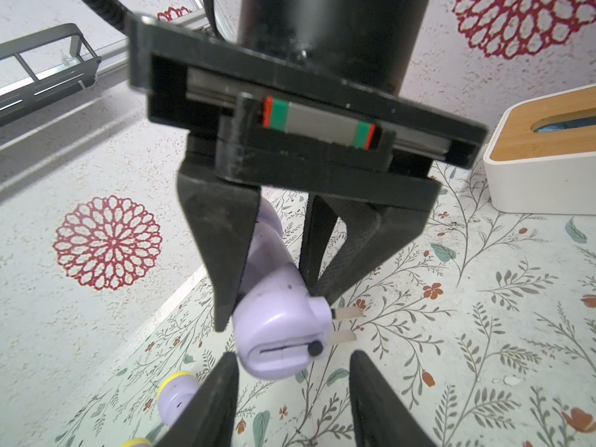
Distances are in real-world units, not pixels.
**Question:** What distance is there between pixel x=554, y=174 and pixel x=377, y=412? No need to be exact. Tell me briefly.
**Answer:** ~267 mm

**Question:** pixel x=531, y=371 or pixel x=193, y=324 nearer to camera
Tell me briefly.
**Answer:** Pixel x=531, y=371, it seems.

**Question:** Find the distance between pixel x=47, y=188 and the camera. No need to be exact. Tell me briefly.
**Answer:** It's about 419 mm away.

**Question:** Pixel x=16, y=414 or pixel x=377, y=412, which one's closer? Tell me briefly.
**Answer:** Pixel x=377, y=412 is closer.

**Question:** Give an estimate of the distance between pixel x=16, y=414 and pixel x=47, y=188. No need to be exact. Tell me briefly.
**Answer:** That's roughly 345 mm.

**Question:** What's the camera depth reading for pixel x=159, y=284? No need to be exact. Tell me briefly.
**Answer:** The camera is 526 mm from pixel x=159, y=284.

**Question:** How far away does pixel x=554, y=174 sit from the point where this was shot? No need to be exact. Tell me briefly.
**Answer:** 217 mm, roughly.

